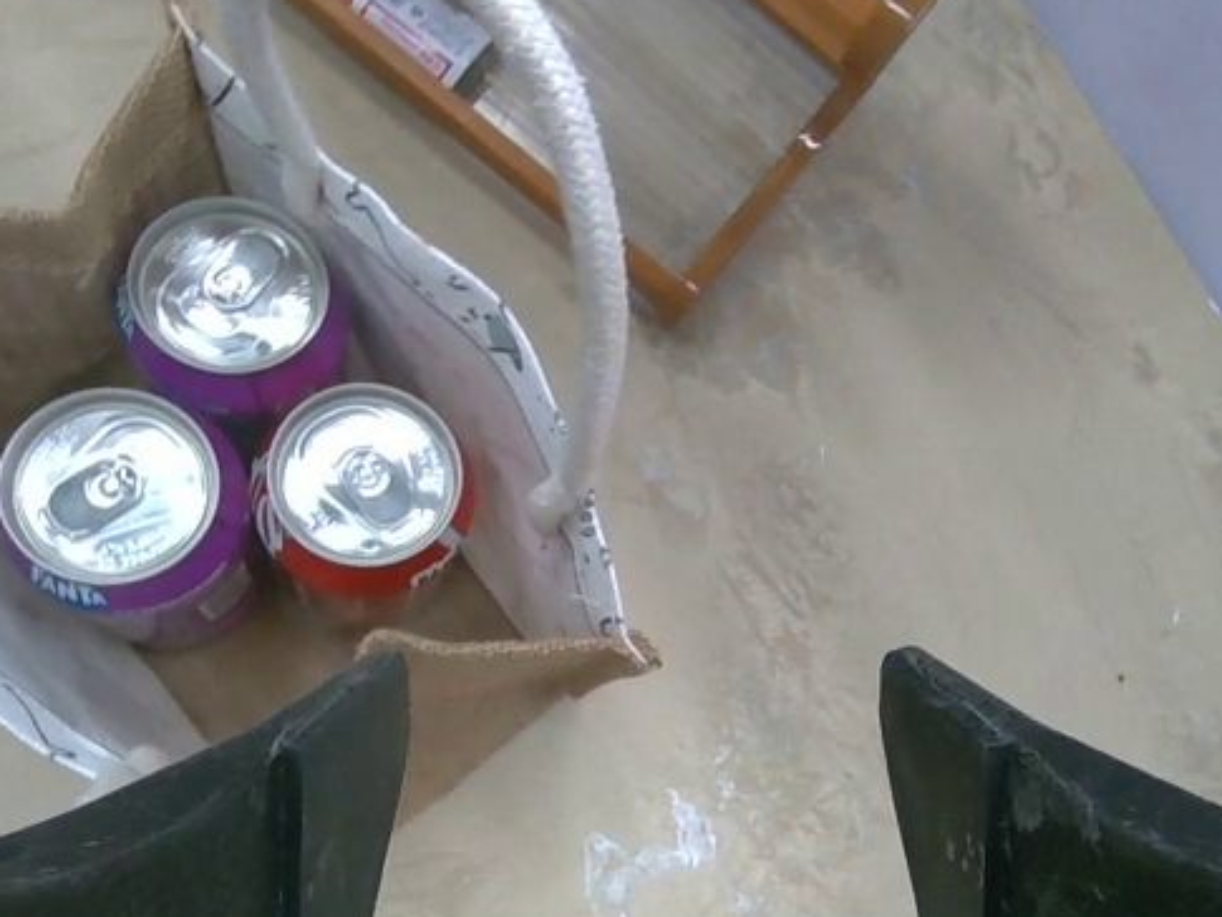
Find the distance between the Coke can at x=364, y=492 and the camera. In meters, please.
~0.279 m.

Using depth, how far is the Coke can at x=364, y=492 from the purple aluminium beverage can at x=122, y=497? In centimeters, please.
~6.2 cm.

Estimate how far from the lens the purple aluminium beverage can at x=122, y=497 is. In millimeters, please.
~262 mm.

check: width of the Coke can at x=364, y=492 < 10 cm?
Yes.

